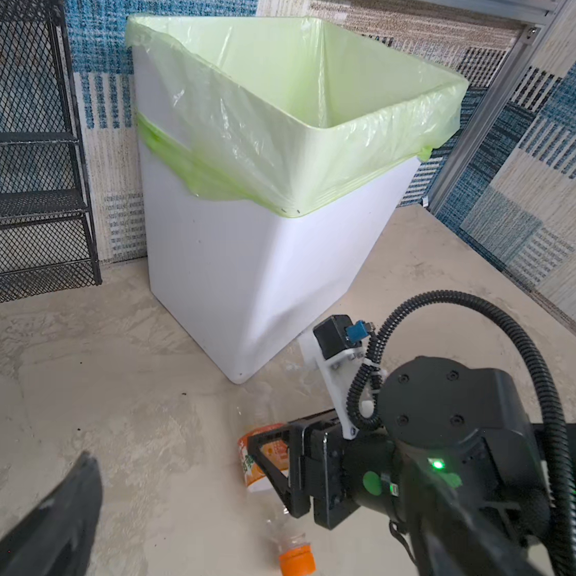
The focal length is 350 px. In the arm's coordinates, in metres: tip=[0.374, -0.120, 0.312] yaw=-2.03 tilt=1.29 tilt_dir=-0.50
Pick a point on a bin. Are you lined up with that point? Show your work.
Bin: pixel (289, 118)
Going straight down, the gripper lands: below the image
Offset right in the image ≈ 0.021 m
Offset up in the image ≈ 0.182 m
Image right, in the arm's axes = (cos(yaw), sin(yaw)) = (cos(-2.03), sin(-2.03)) = (-0.443, -0.896)
Image up, in the arm's axes = (-sin(yaw), cos(yaw)) = (0.896, -0.443)
Move = offset right × image right + offset up × image up = 0.021 × (-0.443, -0.896) + 0.182 × (0.896, -0.443) = (0.154, -0.099) m
Goal = tip + move = (0.374, -0.120) + (0.154, -0.099) = (0.528, -0.219) m
Length of the move = √(0.154² + (-0.099)²) = 0.183 m
Lined up (within 0.02 m)? 0.183 ≥ 0.02, so no
